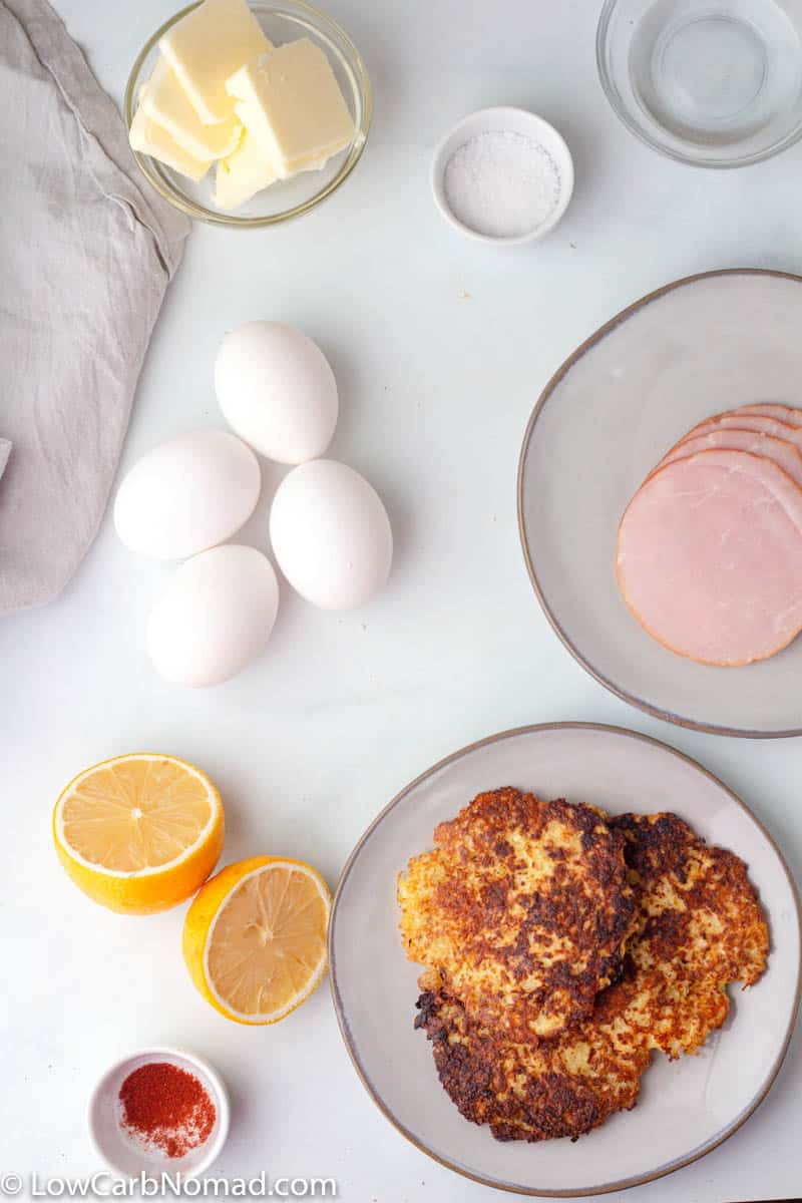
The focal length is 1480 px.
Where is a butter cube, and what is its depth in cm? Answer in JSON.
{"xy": [293, 106], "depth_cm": 53.5}
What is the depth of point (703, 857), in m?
0.57
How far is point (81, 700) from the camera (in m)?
0.60
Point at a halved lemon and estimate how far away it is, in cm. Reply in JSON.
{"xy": [138, 831], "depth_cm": 56.4}
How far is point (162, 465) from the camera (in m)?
0.56
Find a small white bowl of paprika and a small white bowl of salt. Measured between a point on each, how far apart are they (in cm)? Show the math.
Small white bowl of paprika: at (158, 1114), depth ≈ 57.9 cm
Small white bowl of salt: at (502, 175), depth ≈ 57.2 cm
Difference across the image ≈ 38.9 cm
Depth difference = 57.9 - 57.2 = 0.7 cm
Distance = √(difference across the image² + depth difference²) = √(38.9² + 0.7²) = 38.9 cm
